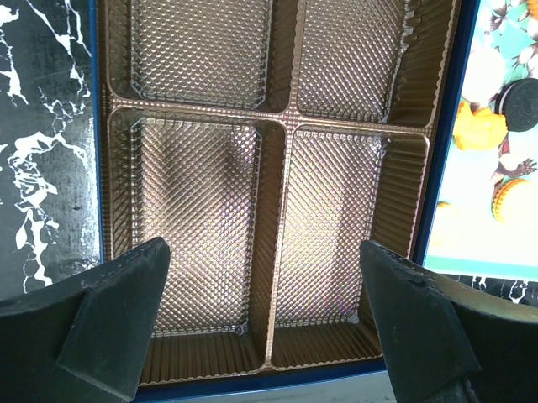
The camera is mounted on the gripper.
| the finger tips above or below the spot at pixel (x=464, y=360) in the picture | above |
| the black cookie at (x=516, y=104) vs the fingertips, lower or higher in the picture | higher |
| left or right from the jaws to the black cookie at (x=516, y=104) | right |
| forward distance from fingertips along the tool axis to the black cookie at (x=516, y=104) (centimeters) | 17.2 |
